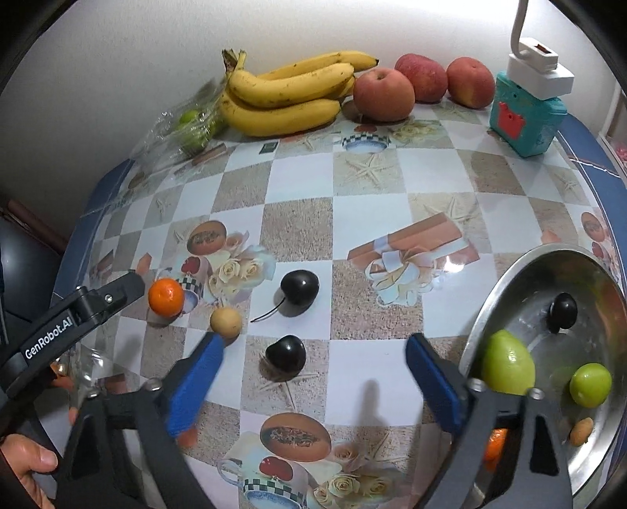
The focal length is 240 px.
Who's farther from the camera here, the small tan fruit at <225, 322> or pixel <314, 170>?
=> Pixel <314, 170> is the more distant one.
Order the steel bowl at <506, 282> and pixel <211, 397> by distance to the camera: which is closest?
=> It looks like the steel bowl at <506, 282> is nearer.
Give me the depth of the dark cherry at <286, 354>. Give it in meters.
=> 0.148 meters or so.
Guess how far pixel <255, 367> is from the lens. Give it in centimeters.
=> Looks like 17.0 centimeters.
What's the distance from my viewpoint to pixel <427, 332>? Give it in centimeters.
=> It's roughly 14.9 centimeters from the lens.
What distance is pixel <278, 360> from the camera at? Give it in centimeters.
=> Maybe 14.9 centimeters.
